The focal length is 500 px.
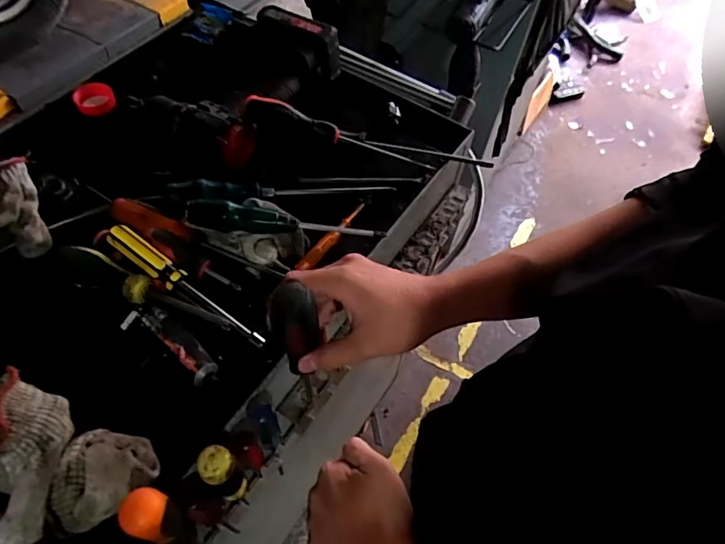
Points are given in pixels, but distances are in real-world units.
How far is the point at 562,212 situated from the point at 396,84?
143.1 centimetres

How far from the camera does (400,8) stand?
0.972 meters

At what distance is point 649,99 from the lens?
2.404 metres

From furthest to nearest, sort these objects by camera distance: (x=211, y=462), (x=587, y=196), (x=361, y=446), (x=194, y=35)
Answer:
(x=587, y=196)
(x=194, y=35)
(x=361, y=446)
(x=211, y=462)

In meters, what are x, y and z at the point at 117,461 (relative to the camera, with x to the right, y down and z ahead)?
(-0.183, 0.142, 0.370)

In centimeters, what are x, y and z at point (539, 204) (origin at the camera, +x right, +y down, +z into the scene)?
(69.8, -26.8, 195.9)

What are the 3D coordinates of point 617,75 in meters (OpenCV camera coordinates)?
(1.279, -0.986, 2.488)

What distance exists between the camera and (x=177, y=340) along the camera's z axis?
446 mm

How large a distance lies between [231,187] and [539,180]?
1791 millimetres

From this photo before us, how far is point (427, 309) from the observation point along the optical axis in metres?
0.380

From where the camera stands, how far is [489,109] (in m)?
1.095

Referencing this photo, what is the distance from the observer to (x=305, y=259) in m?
0.498

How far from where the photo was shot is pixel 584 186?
2.040 m

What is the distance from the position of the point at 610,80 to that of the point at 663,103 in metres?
0.268

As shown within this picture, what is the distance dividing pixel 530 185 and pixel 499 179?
135 millimetres

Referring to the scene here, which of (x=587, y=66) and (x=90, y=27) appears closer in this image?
(x=90, y=27)

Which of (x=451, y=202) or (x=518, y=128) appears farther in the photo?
(x=518, y=128)

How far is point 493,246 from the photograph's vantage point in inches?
74.58

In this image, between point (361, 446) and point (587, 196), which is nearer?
point (361, 446)

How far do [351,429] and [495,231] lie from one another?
0.987m

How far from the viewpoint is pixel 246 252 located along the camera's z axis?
19.44 inches

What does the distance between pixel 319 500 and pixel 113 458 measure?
0.164m

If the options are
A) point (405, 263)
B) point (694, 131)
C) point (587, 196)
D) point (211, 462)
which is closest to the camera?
point (211, 462)
